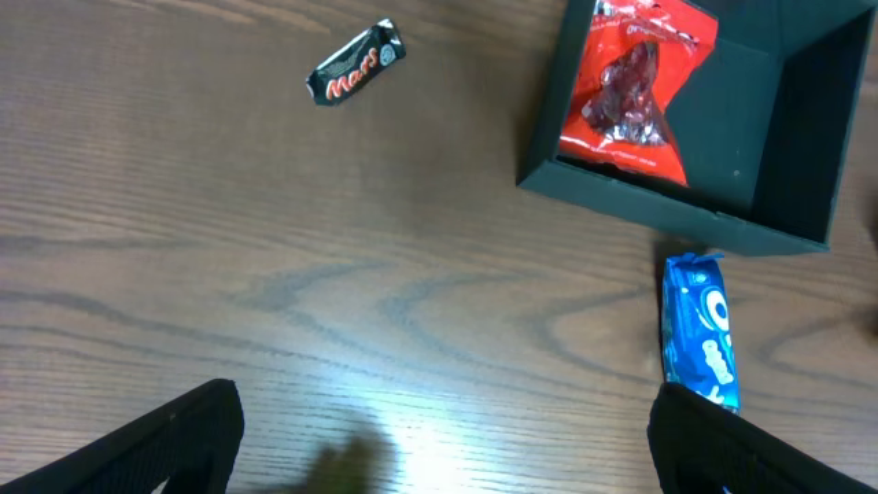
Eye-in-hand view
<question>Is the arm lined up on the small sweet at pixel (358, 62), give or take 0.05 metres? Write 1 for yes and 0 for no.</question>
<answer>0</answer>
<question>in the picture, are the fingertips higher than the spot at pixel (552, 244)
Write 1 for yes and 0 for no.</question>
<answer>0.</answer>
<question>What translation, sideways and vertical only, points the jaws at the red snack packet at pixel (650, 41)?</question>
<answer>0.156 metres right; 0.065 metres up.</answer>
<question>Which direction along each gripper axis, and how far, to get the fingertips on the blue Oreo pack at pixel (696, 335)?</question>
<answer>0.186 metres right; 0.128 metres down; 0.192 metres forward.</answer>
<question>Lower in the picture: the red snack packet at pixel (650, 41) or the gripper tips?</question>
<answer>The gripper tips.</answer>
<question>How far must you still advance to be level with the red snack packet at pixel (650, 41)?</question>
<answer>0.294 metres.</answer>
